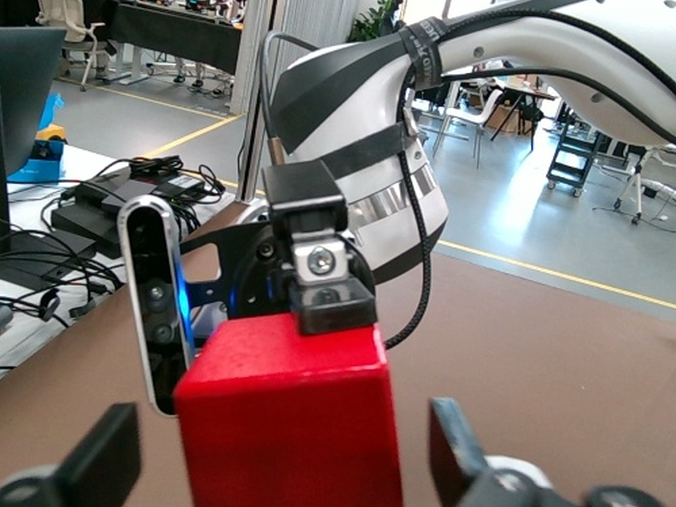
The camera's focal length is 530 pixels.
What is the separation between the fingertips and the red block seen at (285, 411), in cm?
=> 2.6
